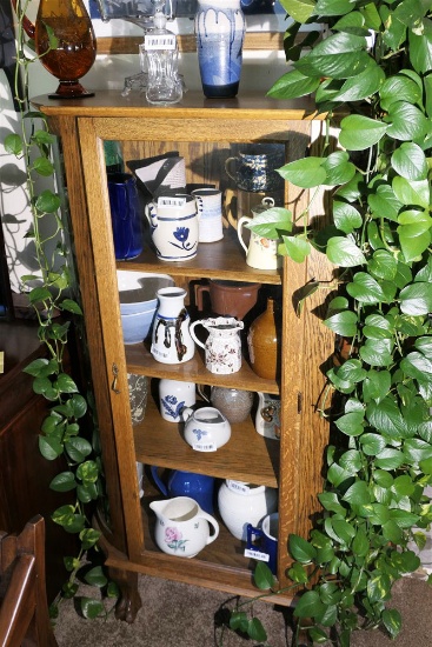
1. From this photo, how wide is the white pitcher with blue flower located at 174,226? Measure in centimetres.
~16.9 centimetres
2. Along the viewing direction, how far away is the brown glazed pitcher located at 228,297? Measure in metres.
~2.670 metres
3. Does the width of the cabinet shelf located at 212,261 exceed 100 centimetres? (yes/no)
No
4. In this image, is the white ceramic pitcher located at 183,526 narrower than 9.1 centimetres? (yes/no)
No
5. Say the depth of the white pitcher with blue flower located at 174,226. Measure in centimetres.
~259.0 centimetres
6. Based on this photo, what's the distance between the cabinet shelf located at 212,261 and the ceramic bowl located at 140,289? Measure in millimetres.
~232 millimetres
